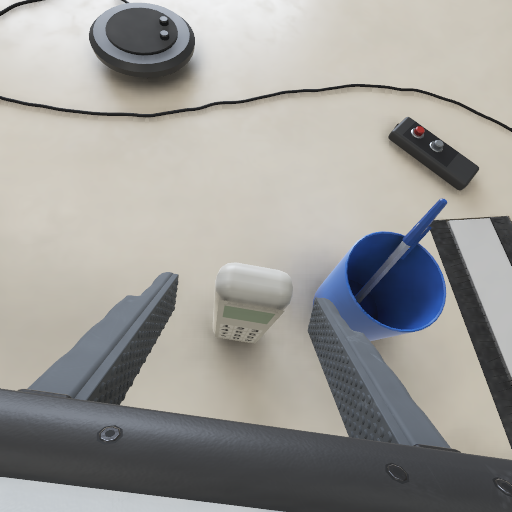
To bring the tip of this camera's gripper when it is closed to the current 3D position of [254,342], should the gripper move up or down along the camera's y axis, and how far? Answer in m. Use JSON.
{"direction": "down", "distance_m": 0.049}

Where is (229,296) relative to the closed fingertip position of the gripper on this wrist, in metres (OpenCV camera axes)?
(-0.008, -0.007, -0.025)

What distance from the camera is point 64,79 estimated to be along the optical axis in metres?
0.412

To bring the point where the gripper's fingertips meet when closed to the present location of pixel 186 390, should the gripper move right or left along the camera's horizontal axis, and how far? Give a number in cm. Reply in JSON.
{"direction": "left", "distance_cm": 5.5}

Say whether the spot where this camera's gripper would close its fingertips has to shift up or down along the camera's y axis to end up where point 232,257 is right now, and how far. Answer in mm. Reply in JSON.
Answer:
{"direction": "up", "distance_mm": 28}

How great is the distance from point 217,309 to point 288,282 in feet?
0.188

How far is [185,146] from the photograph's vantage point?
1.300ft

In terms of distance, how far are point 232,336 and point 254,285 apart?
11.9 cm

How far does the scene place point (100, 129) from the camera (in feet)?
1.278

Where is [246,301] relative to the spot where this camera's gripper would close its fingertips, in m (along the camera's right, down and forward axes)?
(0.002, -0.004, -0.024)

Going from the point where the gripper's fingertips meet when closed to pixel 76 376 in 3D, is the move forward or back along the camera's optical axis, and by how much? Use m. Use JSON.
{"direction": "back", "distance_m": 0.113}

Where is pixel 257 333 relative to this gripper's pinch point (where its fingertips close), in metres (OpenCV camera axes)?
(0.008, 0.031, 0.050)

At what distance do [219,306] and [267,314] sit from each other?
29mm

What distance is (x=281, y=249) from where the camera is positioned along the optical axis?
359mm

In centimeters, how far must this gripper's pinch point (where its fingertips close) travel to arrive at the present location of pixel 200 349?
12.5

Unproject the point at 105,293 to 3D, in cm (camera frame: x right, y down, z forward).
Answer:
(-14.6, 3.6, 31.5)

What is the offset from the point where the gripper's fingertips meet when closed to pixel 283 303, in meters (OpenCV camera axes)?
(0.023, -0.003, -0.023)

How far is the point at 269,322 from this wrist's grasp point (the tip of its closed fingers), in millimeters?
24

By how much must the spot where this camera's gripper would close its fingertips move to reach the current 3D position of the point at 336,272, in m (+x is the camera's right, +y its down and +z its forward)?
(0.074, -0.016, 0.064)

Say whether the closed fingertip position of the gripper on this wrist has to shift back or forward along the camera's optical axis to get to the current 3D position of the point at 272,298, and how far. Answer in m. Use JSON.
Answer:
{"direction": "back", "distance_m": 0.025}
